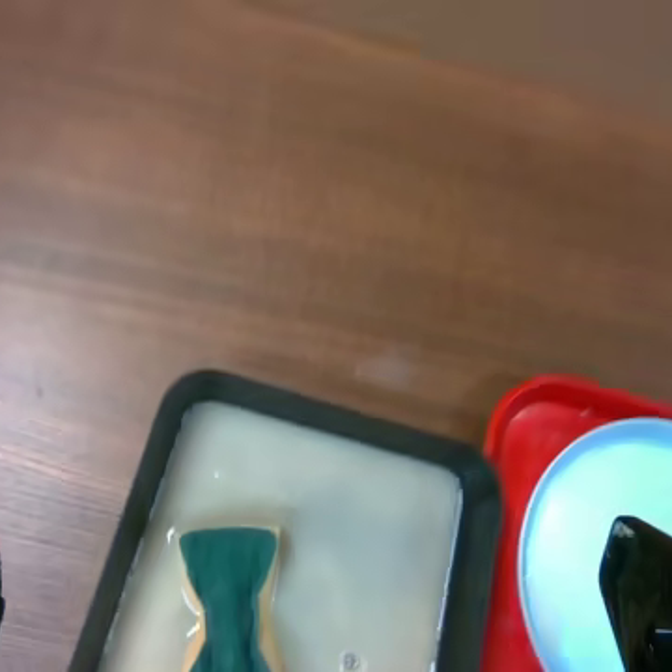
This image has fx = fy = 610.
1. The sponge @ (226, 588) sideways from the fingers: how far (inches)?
1.4 inches to the left
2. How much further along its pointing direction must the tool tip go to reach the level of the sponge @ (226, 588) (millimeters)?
Roughly 143 millimeters
